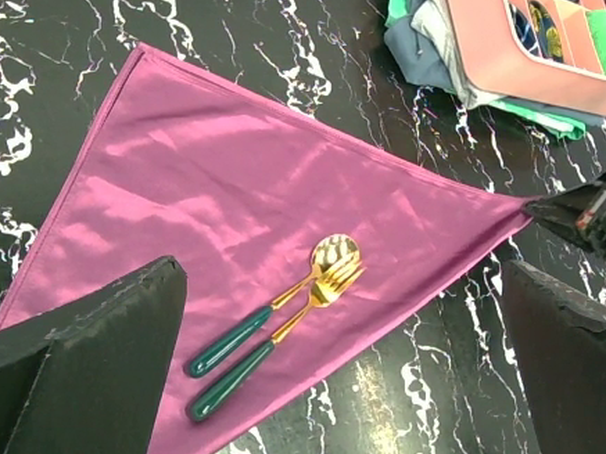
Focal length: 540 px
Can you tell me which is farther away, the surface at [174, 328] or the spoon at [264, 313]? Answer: The spoon at [264, 313].
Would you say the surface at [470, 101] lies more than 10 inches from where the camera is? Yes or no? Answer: Yes.
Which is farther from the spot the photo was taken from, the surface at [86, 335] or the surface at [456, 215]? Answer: The surface at [456, 215].
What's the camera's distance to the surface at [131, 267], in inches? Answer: 17.0 inches.
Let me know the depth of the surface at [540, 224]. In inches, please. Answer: 23.2 inches.
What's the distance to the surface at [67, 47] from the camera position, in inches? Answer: 18.5 inches.
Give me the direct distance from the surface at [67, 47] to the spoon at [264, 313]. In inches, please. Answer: 11.0 inches.
